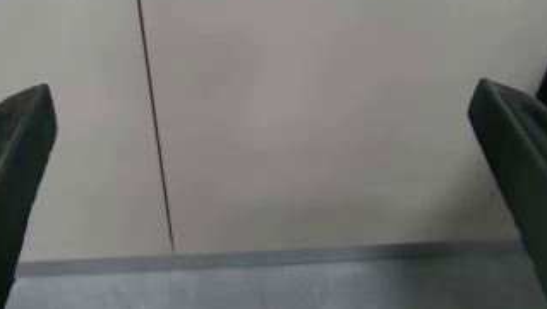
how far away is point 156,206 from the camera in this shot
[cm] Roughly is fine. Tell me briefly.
66 centimeters or so.
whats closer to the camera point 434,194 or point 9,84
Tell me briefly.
It looks like point 9,84 is nearer.
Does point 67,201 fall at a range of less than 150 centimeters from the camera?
yes
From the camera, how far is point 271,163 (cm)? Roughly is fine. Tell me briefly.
Depth: 63 centimeters.
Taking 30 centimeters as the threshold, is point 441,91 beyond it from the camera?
yes
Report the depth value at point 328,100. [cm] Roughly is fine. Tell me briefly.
Point 328,100 sits about 57 centimeters away.
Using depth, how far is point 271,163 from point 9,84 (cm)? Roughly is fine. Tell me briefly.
roughly 29 centimeters
